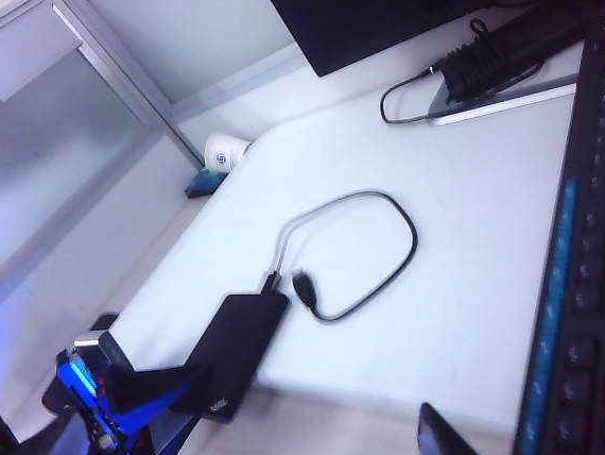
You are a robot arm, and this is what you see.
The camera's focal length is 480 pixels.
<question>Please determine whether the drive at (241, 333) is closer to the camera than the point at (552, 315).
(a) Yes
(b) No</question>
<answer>(b) No</answer>
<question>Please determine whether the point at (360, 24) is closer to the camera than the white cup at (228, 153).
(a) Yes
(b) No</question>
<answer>(a) Yes</answer>
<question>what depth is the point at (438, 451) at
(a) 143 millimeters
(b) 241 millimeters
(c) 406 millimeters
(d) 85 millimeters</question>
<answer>(d) 85 millimeters</answer>
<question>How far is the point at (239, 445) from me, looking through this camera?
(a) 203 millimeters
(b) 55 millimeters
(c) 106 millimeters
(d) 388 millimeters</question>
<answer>(d) 388 millimeters</answer>
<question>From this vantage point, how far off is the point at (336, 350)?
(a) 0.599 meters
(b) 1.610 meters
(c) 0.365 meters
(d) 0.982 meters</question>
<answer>(c) 0.365 meters</answer>
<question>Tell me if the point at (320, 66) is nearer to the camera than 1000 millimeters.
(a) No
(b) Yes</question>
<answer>(b) Yes</answer>
